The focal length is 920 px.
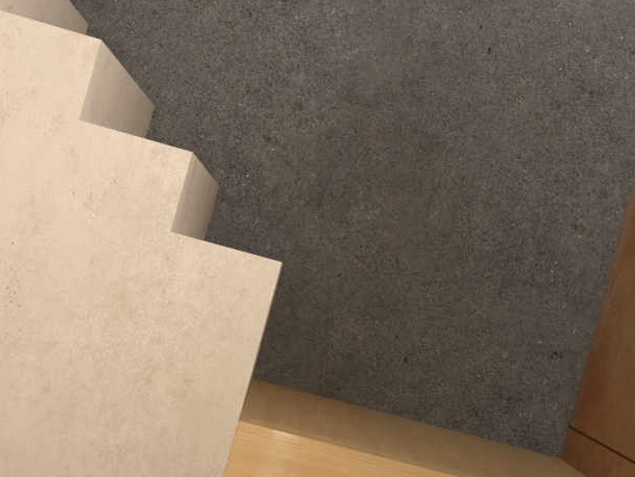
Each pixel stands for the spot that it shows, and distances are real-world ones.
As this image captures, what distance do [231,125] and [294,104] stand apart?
0.66 ft

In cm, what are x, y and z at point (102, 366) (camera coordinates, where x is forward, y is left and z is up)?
(201, 46, -28)

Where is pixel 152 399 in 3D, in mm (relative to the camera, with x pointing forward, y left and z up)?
(2016, 359, -351)

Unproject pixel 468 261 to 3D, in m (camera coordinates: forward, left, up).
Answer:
(2.86, -0.47, -0.07)

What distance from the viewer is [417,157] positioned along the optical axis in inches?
113

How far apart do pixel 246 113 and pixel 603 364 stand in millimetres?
1319

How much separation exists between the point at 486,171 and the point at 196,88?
0.93 metres

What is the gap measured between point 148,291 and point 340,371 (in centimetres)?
96

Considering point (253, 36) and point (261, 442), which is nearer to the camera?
point (261, 442)

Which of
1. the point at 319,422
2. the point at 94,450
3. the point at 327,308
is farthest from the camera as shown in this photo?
the point at 327,308

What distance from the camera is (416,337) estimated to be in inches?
112

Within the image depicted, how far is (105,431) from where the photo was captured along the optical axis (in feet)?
6.60

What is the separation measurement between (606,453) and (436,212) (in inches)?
34.8

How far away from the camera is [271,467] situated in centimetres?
202

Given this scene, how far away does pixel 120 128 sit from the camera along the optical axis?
246 centimetres

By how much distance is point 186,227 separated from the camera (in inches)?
90.1

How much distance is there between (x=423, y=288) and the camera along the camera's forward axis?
2.85m

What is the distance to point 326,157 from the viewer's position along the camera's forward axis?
285 cm

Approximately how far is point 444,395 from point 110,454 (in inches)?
46.6

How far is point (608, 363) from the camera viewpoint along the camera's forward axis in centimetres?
266

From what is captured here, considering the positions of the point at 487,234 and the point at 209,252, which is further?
the point at 487,234

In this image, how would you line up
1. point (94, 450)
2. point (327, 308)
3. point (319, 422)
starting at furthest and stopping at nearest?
point (327, 308)
point (319, 422)
point (94, 450)

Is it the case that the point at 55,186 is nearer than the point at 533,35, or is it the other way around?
the point at 55,186
